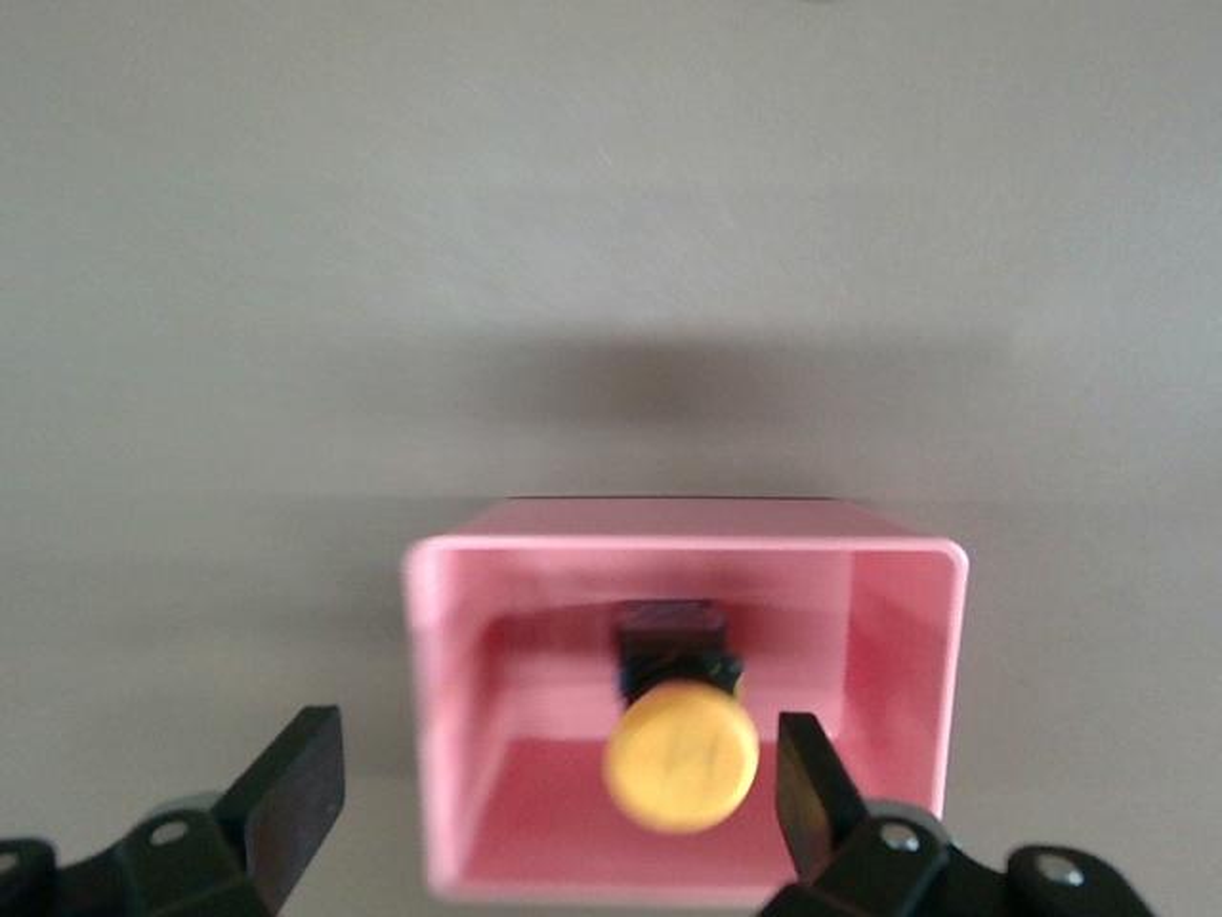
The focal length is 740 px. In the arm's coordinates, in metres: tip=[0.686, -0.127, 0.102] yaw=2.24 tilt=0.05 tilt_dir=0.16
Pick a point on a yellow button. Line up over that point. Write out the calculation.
Yellow button: pixel (682, 755)
Where the gripper would land: (590, 582)
Offset right in the picture ≈ 0.028 m
Offset up in the picture ≈ -0.021 m
Picture right, in the arm's axes = (cos(yaw), sin(yaw)) = (cos(2.24), sin(2.24)) = (-0.620, 0.784)
Picture up, in the arm's axes = (-sin(yaw), cos(yaw)) = (-0.784, -0.620)
Move = offset right · picture right + offset up · picture up = 0.028 · (-0.620, 0.784) + (-0.021) · (-0.784, -0.620) = (-0.001, 0.035) m
Target = tip + move = (0.686, -0.127) + (-0.001, 0.035) = (0.685, -0.092) m
Length of the move = √((-0.001)² + 0.035²) = 0.035 m
Lined up before the move (within 0.02 m)? 0.035 ≥ 0.02, so no
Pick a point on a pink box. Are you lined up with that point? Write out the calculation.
Pink box: pixel (898, 652)
Where the gripper would land: (590, 582)
Offset right in the picture ≈ 0.097 m
Offset up in the picture ≈ -0.011 m
Picture right, in the arm's axes = (cos(yaw), sin(yaw)) = (cos(2.24), sin(2.24)) = (-0.620, 0.784)
Picture up, in the arm's axes = (-sin(yaw), cos(yaw)) = (-0.784, -0.620)
Move = offset right · picture right + offset up · picture up = 0.097 · (-0.620, 0.784) + (-0.011) · (-0.784, -0.620) = (-0.052, 0.083) m
Target = tip + move = (0.686, -0.127) + (-0.052, 0.083) = (0.634, -0.044) m
Length of the move = √((-0.052)² + 0.083²) = 0.098 m
Lined up (within 0.02 m)? 0.098 ≥ 0.02, so no
